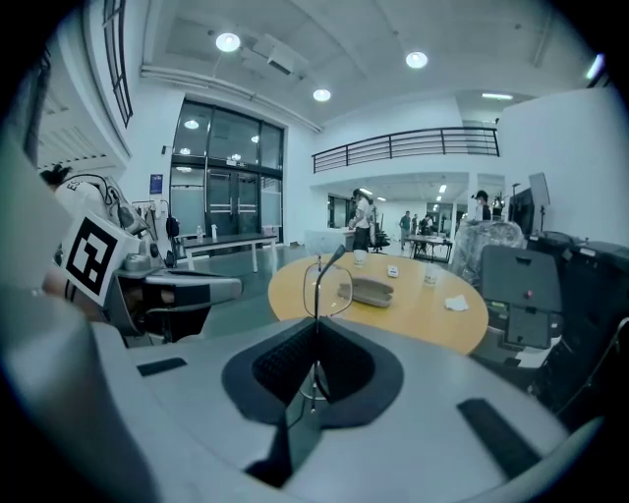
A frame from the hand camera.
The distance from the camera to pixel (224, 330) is 1.281 meters.
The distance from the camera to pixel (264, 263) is 3.255 meters.
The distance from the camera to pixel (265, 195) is 4.672 meters.
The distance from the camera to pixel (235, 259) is 3.503 meters.
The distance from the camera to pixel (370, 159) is 3.933 meters.
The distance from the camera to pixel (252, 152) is 4.011 meters.
